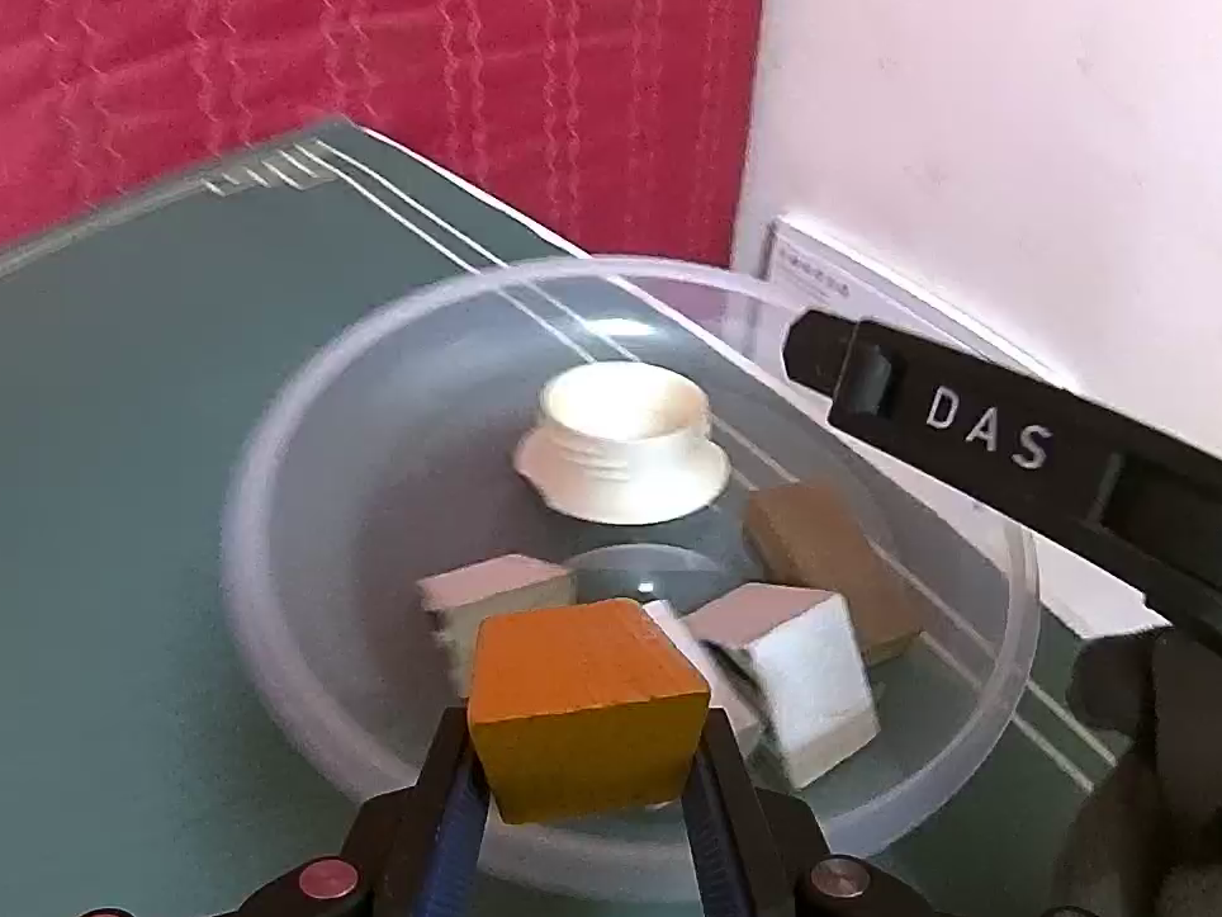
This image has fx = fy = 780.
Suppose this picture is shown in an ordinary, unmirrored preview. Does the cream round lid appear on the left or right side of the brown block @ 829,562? left
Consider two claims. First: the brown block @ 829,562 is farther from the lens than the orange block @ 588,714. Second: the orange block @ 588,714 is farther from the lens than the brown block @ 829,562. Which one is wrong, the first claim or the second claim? the second claim
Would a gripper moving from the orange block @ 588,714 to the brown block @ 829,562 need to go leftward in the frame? no
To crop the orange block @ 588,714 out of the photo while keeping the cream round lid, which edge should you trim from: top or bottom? bottom
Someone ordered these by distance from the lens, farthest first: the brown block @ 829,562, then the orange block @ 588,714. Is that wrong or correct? correct
